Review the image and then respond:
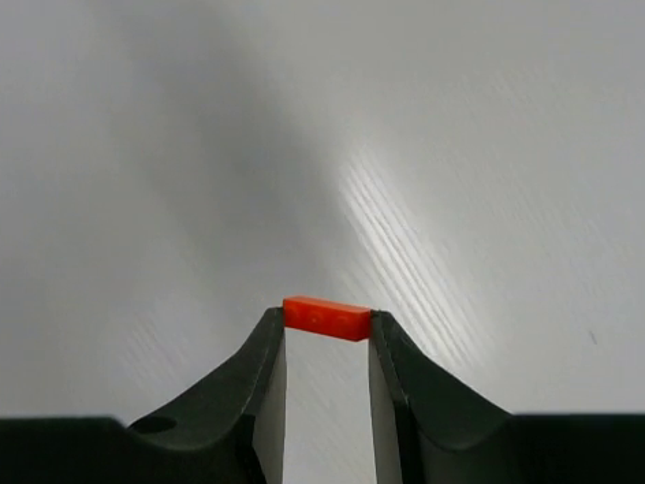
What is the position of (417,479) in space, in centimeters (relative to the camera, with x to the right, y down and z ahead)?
(1.1, 2.8, 6.3)

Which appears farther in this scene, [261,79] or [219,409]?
[261,79]

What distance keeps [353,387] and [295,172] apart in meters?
0.129

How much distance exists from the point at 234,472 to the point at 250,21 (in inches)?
10.63

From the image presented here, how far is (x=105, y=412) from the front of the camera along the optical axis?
0.315 m

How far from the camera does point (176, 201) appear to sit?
0.986ft

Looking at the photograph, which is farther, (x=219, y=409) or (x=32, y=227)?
(x=32, y=227)

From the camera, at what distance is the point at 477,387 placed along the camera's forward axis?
319 mm

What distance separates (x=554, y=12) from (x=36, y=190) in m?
0.302

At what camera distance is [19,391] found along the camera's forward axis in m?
0.312

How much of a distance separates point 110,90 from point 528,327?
0.272 metres

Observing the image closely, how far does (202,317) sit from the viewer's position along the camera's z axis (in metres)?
0.309

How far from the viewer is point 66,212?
11.80 inches

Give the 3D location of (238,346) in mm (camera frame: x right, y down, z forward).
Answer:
(-48, 60, 312)

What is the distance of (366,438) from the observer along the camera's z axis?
32.1 cm

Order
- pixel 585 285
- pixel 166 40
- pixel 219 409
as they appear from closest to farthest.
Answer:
pixel 219 409 → pixel 166 40 → pixel 585 285

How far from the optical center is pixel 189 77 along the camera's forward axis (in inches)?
11.49

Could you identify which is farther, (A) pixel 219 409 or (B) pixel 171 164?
(B) pixel 171 164

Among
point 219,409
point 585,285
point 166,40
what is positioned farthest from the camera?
point 585,285

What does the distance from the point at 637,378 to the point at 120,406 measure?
1.018ft

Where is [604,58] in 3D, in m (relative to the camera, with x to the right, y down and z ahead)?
(0.159, -0.104, 0.296)

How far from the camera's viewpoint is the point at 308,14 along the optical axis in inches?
11.39

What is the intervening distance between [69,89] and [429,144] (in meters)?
0.198
